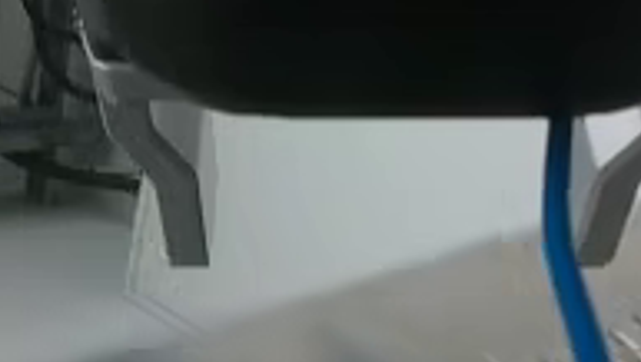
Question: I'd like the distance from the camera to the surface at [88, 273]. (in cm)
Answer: 179.0 cm

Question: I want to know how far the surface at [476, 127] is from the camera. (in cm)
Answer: 126.3 cm

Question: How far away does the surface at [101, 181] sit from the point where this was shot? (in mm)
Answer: 1984 mm

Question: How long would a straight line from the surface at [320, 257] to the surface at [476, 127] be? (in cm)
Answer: 32.0 cm

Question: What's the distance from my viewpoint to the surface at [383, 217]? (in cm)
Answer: 136.9 cm

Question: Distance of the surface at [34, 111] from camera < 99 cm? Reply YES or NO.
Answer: NO

